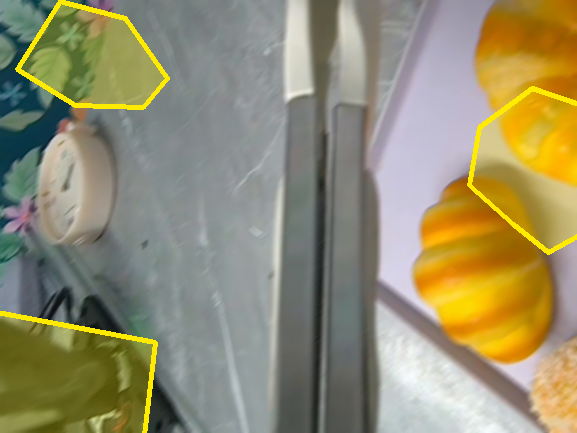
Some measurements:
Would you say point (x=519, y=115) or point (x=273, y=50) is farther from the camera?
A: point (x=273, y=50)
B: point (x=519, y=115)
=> A
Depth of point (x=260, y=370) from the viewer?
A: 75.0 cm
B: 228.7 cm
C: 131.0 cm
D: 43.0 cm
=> D
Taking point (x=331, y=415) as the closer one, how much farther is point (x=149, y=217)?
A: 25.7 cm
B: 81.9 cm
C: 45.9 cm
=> C
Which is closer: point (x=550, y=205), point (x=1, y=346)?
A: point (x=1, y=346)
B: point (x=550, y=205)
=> A
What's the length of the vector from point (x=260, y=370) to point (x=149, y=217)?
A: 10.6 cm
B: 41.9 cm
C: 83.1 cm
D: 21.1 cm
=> D
